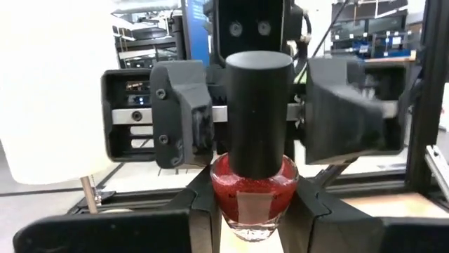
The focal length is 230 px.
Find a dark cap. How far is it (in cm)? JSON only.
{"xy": [259, 69], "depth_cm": 5.4}
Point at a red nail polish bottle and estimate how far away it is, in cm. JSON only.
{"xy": [255, 176], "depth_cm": 6.7}
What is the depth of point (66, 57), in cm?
27.2
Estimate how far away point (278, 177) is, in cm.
6.8
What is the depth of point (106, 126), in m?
0.138
